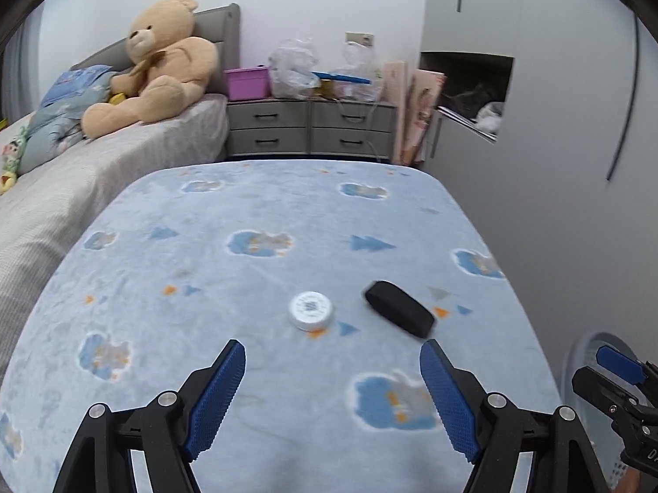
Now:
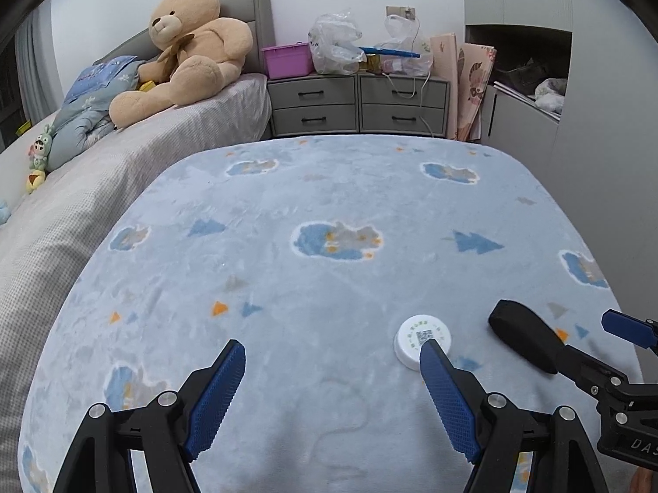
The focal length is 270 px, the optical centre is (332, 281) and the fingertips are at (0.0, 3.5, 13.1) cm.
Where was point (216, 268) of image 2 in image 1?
[168, 262]
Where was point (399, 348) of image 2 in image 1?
[291, 313]
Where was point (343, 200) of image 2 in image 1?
[268, 214]
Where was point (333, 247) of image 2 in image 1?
[255, 248]
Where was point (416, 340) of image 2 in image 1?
[304, 308]
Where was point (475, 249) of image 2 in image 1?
[367, 248]
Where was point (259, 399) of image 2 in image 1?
[193, 348]
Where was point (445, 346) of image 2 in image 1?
[325, 313]
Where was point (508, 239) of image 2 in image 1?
[403, 240]
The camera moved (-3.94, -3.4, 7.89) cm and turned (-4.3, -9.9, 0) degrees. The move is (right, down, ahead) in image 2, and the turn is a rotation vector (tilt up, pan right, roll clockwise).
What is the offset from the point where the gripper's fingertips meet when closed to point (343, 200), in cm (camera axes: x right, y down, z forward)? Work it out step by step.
Match in image 1: (268, 214)
Lens distortion: too large to triangulate
Depth ~ 29.9 cm
Right of the camera ~ 1.3 cm
Down from the camera ~ -9.2 cm
Offset = (right, down, depth) - fingertips = (1.3, -9.2, 29.9) - (0.0, 3.5, 13.1) = (1.3, -12.7, 16.8) cm
Between the fingers? no
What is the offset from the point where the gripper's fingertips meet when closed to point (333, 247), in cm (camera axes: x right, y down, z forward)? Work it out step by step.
Match in image 1: (255, 248)
Lens distortion: too large to triangulate
Depth ~ 25.0 cm
Right of the camera = (x - centre x) * depth / focal length = (333 - 332) * 25.0 / 270 = 0.1 cm
Down from the camera = (y - centre y) * depth / focal length = (247 - 281) * 25.0 / 270 = -3.1 cm
Offset = (right, down, depth) - fingertips = (0.1, -3.1, 25.0) - (0.0, 3.5, 13.1) = (0.1, -6.6, 11.9) cm
Between the fingers? no
